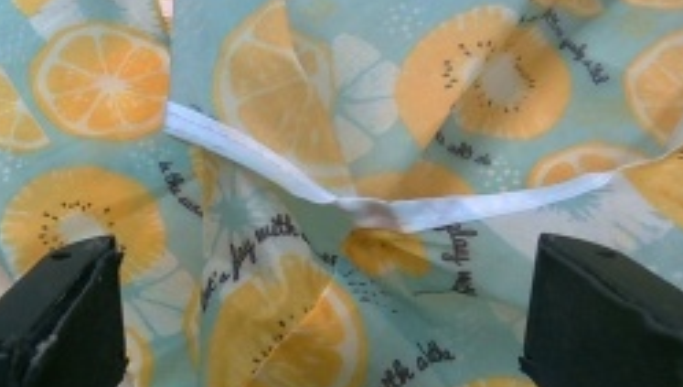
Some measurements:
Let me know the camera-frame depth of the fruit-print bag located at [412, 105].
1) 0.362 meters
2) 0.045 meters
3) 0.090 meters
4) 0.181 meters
4)
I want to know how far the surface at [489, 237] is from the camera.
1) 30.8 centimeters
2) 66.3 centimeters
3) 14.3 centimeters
3)
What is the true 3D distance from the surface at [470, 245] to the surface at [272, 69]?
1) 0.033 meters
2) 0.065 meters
2)
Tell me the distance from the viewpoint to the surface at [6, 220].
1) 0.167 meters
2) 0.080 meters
1)
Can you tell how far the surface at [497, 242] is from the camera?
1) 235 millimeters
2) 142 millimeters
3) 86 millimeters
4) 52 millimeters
2)
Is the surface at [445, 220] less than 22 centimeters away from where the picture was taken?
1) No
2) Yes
2)
